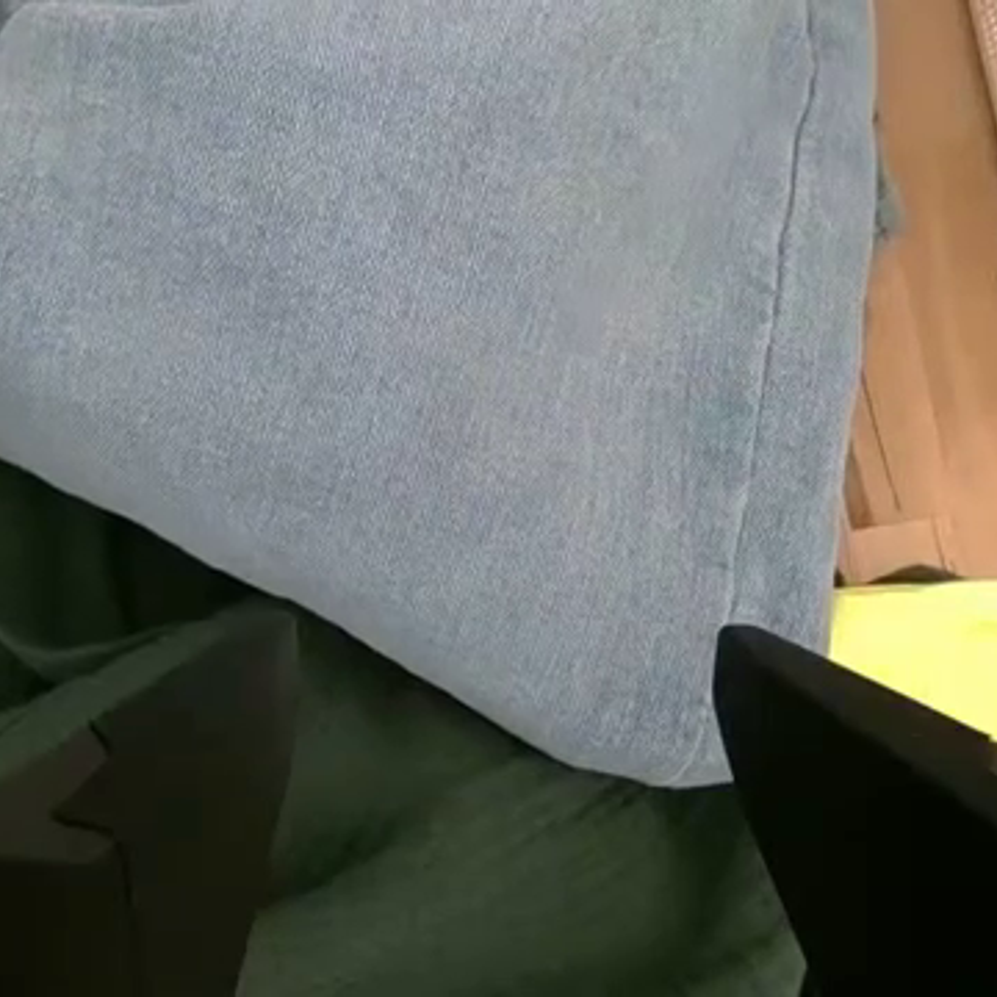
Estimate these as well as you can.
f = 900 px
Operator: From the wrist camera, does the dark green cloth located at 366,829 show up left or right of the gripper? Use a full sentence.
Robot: To center on the dark green cloth located at 366,829, the arm must translate left.
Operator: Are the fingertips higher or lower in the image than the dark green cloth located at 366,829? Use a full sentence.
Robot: The fingertips are higher in the image.
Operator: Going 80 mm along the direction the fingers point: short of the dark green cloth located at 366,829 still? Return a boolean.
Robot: False
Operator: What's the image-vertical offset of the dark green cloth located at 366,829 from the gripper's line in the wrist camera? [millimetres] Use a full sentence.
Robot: In the tool frame, the dark green cloth located at 366,829's up/down displacement from the approach line is 66 mm down.
